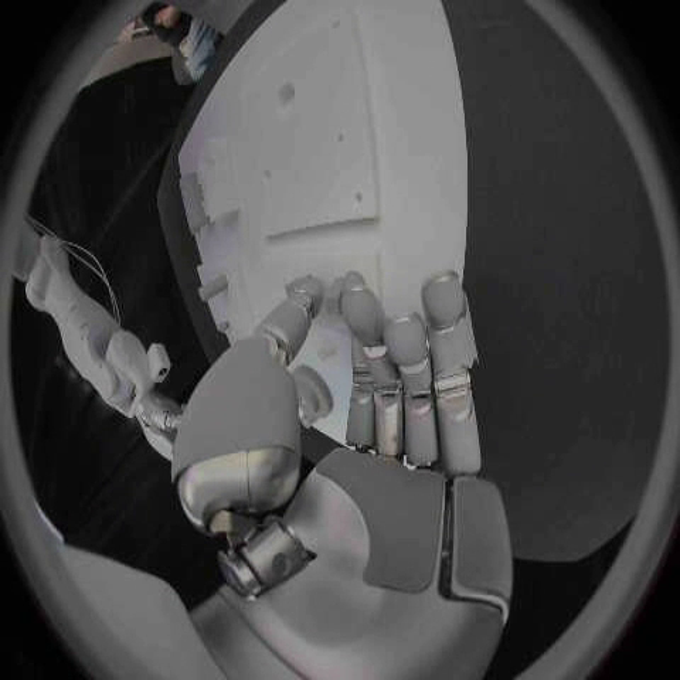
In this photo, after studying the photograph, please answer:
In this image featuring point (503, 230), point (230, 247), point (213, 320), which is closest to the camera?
point (503, 230)

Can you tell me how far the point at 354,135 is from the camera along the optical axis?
8.8 cm

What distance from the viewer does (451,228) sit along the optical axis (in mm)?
93

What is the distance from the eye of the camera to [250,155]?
131mm

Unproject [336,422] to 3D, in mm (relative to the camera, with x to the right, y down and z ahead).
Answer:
(-9, 85, 238)

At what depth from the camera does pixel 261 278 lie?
0.197 meters

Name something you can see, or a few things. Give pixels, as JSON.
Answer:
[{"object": "board", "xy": [404, 128]}]

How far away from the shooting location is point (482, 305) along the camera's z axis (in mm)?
101

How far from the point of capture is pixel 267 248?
0.568 ft

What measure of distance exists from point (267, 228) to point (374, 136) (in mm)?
108

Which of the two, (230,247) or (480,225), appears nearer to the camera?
(480,225)

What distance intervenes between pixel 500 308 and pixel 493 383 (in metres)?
0.049

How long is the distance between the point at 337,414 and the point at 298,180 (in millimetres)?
199

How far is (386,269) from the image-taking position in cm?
12.4

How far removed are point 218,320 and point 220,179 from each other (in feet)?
0.686

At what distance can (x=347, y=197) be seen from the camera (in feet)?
0.356

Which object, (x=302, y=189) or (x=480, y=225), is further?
(x=302, y=189)

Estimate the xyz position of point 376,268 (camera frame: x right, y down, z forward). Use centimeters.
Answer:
(2.1, -3.7, 12.0)
